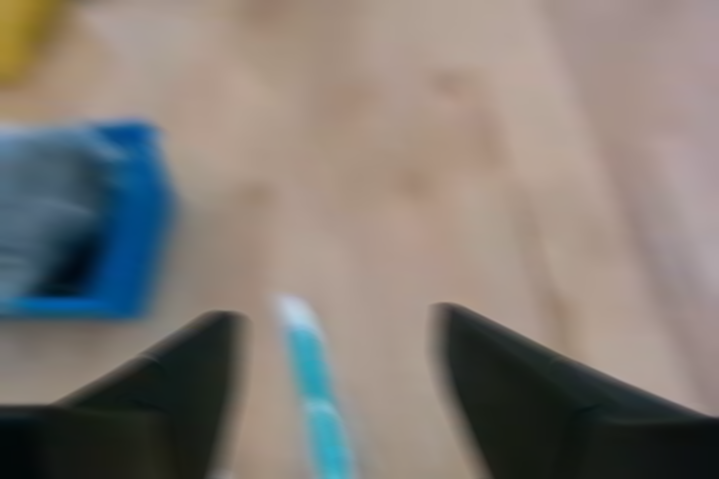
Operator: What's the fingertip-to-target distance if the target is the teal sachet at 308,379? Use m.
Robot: about 0.120 metres
